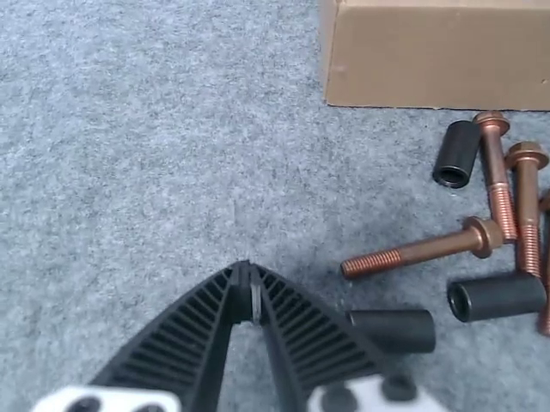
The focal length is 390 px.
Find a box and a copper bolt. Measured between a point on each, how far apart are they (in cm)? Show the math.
Box: pixel (396, 53), depth: about 20.3 cm
Copper bolt: pixel (479, 236), depth: about 18.1 cm
Difference across the image: about 9.9 cm
Depth difference = 20.3 - 18.1 = 2.2 cm
Distance = sqrt(difference across the image^2 + depth difference^2) = sqrt(9.9^2 + 2.2^2) = 10.1 cm
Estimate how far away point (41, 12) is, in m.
0.291
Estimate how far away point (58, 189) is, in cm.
21.1
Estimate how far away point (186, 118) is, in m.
0.236
